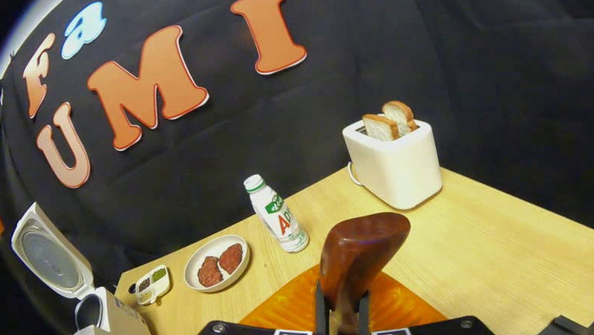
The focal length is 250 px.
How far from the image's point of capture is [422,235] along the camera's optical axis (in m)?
0.367

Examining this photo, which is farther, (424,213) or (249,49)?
(249,49)

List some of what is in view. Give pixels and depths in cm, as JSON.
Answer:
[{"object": "bottle", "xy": [277, 216], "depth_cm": 44.7}, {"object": "toaster", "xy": [394, 163], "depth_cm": 37.9}, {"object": "spoon", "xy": [353, 258], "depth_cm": 8.2}, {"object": "table", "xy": [497, 258], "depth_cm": 23.9}]

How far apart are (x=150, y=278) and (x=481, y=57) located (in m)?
1.270

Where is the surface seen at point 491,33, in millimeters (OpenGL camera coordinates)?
(520, 427, -415)

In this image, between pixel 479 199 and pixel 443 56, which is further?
pixel 443 56

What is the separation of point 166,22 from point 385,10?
2.292 ft

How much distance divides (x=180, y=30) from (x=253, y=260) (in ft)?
2.363

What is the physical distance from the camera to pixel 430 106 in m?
0.771

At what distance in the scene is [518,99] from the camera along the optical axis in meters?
0.451

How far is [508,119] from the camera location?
51.9 cm

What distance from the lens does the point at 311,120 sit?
0.730m

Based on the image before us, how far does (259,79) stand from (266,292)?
0.603 meters

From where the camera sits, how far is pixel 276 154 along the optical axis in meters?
0.744

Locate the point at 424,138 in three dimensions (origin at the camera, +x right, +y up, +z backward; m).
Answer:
(0.207, 0.054, -0.360)

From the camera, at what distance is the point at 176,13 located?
52.3 cm

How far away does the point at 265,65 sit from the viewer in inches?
25.31

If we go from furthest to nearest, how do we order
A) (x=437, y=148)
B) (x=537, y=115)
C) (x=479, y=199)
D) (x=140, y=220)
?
(x=437, y=148) > (x=140, y=220) > (x=537, y=115) > (x=479, y=199)
